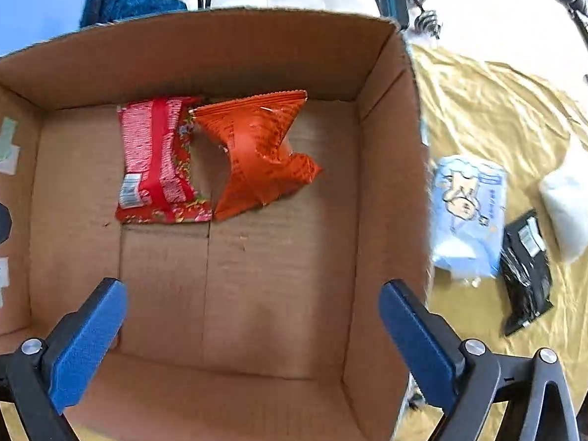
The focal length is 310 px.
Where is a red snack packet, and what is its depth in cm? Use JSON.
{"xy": [156, 191], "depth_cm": 21.6}
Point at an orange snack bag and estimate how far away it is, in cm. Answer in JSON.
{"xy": [252, 126], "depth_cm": 19.4}
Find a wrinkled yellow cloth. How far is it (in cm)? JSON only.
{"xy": [497, 113], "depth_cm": 23.1}
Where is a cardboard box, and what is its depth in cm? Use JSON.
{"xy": [255, 350], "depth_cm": 22.3}
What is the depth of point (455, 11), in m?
1.008
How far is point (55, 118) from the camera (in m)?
0.260
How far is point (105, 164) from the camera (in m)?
0.251
